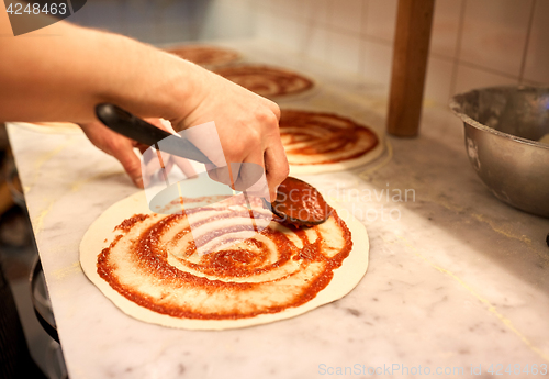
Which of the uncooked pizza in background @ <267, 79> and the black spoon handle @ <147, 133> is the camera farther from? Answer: uncooked pizza in background
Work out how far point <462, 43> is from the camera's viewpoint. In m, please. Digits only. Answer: 1.18
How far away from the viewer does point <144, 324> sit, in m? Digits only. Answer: 0.63
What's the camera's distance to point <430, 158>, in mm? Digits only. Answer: 997
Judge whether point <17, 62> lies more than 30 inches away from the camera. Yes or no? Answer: no
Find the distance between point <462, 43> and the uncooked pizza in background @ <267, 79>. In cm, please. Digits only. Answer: 48
